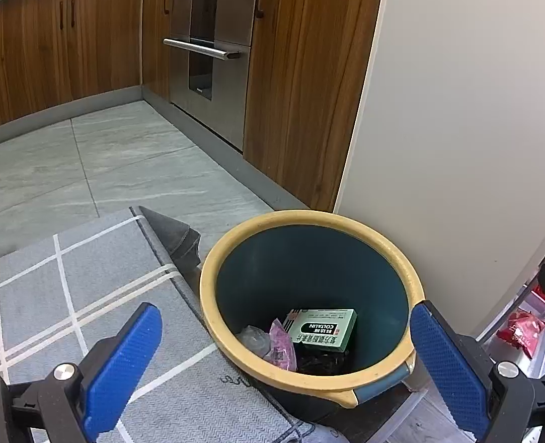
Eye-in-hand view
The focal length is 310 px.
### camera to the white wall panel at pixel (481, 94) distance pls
25.4cm.

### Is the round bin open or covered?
The bin is open at the top, with no lid on it.

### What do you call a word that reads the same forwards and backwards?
A word that reads the same in both directions is called a palindrome.

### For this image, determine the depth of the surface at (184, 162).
104.3cm.

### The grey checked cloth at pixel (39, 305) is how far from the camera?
29.6cm.

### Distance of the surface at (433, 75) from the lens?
29.2cm.

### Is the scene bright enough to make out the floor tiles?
Yes, the lighting is bright enough to show the pale floor tiles clearly.

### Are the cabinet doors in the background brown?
Yes, they are brown.

